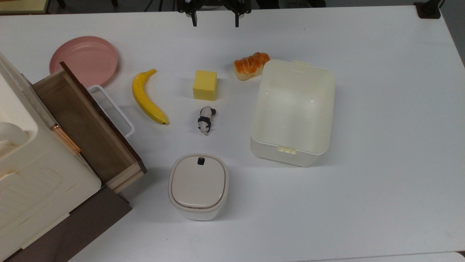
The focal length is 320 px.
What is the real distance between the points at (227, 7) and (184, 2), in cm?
9.4
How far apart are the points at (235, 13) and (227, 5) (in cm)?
3.2
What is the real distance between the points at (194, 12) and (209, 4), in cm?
5.6
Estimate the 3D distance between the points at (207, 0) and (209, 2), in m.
0.016
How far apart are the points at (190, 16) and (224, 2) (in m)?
0.092
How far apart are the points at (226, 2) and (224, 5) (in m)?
0.010
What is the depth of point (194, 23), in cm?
71.0
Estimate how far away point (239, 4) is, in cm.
67.5
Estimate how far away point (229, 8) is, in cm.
65.4
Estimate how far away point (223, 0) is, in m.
0.635
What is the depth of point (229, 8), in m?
0.654
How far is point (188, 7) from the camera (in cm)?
67.4
